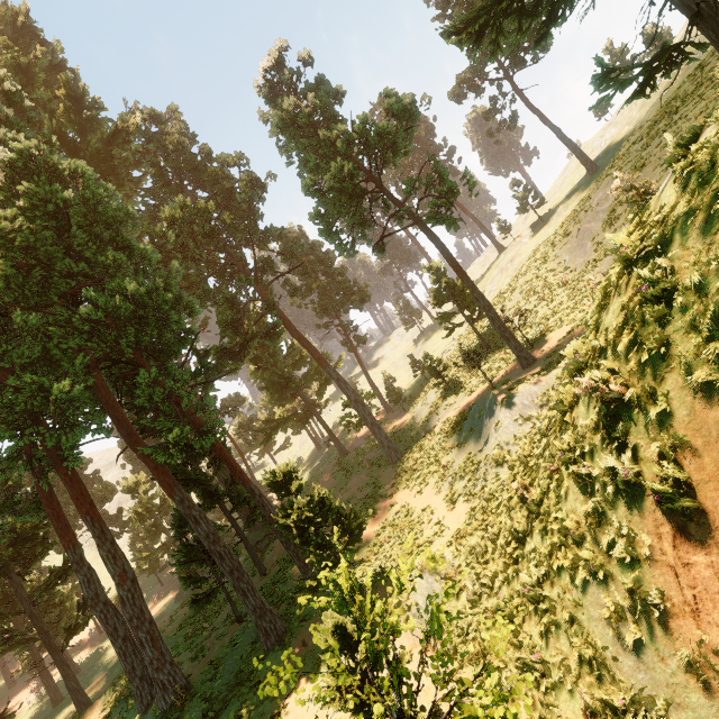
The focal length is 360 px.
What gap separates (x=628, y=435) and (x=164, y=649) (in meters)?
18.2

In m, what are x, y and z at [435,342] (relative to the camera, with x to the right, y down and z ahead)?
(11.00, -2.53, 52.16)

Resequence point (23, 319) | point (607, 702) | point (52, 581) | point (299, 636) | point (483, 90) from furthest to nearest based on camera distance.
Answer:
point (483, 90), point (52, 581), point (299, 636), point (23, 319), point (607, 702)

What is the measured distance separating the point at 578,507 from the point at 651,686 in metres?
2.73

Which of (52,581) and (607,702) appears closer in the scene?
(607,702)

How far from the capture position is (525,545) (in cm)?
947

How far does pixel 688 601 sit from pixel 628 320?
4070 millimetres

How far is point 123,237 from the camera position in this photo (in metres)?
18.7

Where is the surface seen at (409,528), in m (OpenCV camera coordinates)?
(2.30, 7.78, 16.55)

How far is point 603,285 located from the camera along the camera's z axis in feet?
24.2

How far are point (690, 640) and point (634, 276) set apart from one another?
5.28m

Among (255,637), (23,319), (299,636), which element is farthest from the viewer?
(255,637)

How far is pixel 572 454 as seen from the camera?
757cm

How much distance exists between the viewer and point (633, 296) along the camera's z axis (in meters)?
5.75

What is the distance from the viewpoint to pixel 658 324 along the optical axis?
5.13m

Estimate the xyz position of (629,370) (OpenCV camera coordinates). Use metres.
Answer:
(4.34, 0.17, 5.78)

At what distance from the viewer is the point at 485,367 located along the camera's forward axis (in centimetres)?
2695

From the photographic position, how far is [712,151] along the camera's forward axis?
4359 mm

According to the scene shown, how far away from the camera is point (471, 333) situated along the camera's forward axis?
1400 inches

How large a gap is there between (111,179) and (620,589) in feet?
138

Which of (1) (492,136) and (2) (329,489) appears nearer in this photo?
(2) (329,489)

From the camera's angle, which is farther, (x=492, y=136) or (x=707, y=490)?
(x=492, y=136)

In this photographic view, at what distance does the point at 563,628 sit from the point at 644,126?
1418 inches
